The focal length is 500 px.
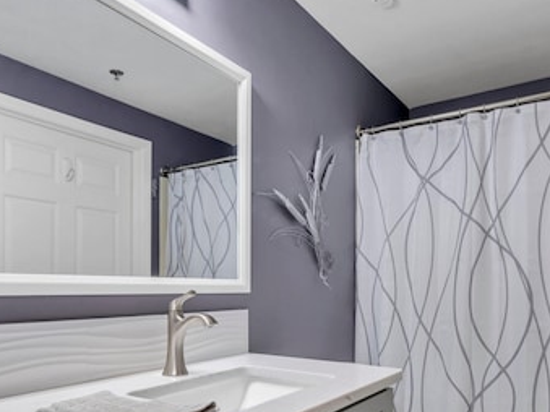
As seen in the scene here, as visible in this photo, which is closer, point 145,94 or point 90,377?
point 90,377

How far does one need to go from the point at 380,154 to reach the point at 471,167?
0.45 m

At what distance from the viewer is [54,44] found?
1.25 meters

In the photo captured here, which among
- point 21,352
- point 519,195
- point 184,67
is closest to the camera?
point 21,352

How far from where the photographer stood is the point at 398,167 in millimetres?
2339

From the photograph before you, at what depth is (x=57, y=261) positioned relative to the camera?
118 centimetres

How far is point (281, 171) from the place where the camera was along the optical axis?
6.40 feet

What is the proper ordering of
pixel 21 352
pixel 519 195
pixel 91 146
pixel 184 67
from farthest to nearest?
pixel 519 195 > pixel 184 67 > pixel 91 146 > pixel 21 352

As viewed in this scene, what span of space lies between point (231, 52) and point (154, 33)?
0.35 m

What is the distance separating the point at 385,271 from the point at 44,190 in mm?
1562

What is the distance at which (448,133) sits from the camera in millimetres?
2214

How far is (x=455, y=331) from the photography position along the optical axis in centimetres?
204

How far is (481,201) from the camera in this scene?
2.08 meters

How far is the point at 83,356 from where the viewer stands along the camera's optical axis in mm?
1174

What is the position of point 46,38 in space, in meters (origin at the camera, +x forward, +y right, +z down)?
(1.23, -0.51, -0.37)

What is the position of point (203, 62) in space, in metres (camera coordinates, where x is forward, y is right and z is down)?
(1.63, -0.21, -0.43)

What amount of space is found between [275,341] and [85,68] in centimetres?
108

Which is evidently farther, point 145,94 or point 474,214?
point 474,214

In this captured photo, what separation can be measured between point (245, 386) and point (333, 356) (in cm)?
87

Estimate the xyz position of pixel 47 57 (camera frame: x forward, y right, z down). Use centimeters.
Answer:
(123, -51, -32)

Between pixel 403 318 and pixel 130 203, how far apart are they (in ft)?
4.53

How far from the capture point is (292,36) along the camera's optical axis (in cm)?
209

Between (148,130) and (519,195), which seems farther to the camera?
(519,195)
